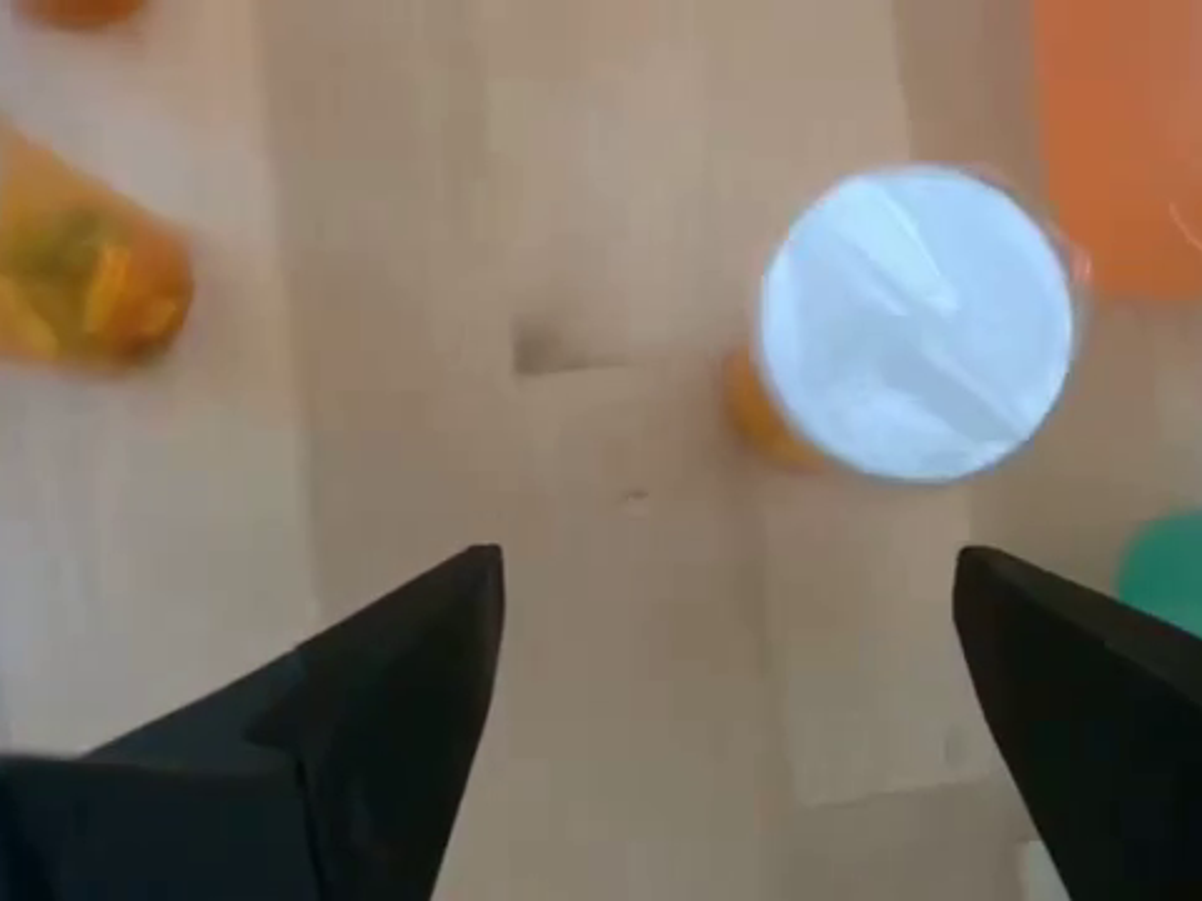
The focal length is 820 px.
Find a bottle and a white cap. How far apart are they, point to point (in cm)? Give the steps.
Bottle: pixel (26, 271), depth ≈ 12.4 cm
White cap: pixel (915, 314), depth ≈ 11.3 cm
Difference in the image plane ≈ 13.4 cm
Depth difference = 12.4 - 11.3 = 1.1 cm
Distance = sqrt(difference in the image plane^2 + depth difference^2) = sqrt(13.4^2 + 1.1^2) = 13.4 cm
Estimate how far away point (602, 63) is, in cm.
17.7
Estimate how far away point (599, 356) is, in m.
0.172
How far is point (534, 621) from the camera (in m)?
0.167
